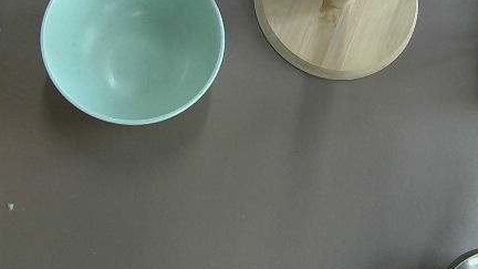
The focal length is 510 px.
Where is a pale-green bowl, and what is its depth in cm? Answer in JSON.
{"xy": [132, 31], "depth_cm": 43.0}
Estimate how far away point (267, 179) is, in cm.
43.1
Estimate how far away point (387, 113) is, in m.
0.455
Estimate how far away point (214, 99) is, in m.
0.439
